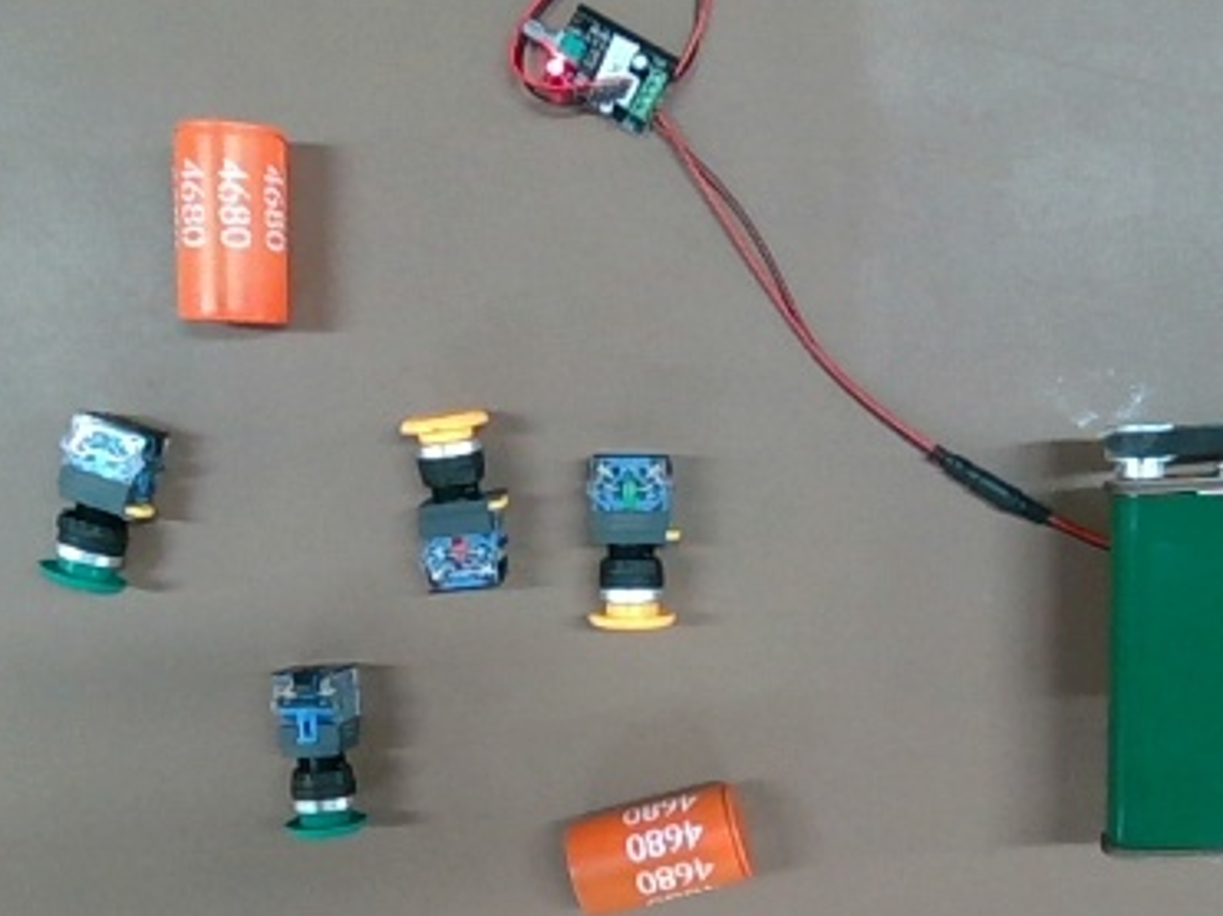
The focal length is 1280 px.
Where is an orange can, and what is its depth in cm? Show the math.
Pixel: (225, 166)
Opposite edges: (230, 123), (230, 321)
Size in the image = 321 − 123 = 198 px
True size ≈ 8.0 cm
Depth = focal length × true size ÷ size in the image = 1280 × 8.0 ÷ 198 = 51.7 cm
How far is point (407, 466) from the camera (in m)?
0.59
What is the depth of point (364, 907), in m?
0.63
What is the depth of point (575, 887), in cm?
58.2
